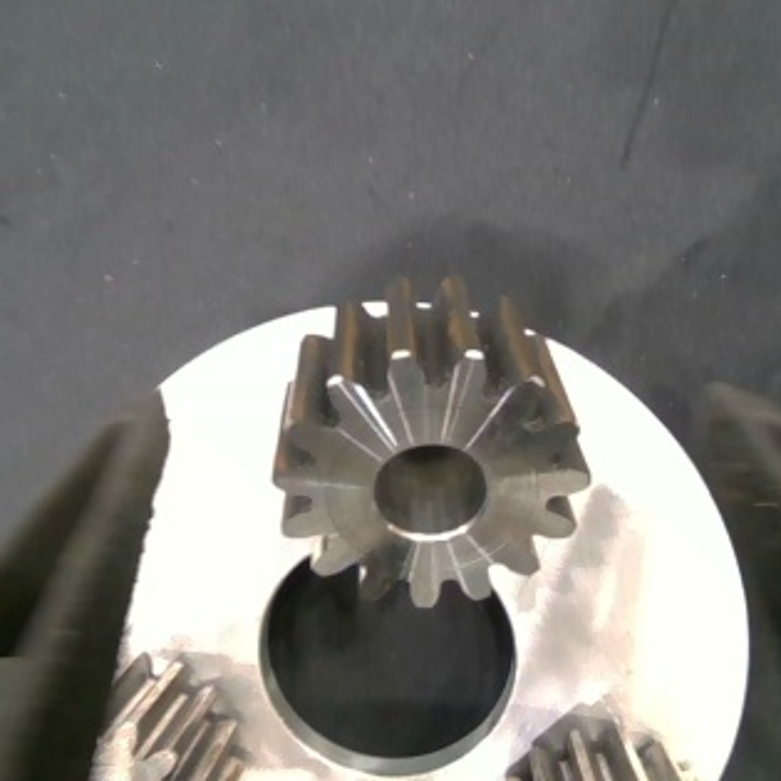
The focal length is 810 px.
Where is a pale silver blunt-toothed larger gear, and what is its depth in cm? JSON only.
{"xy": [432, 469], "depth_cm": 11.5}
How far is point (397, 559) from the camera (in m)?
0.11
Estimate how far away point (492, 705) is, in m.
0.17
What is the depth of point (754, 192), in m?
0.15
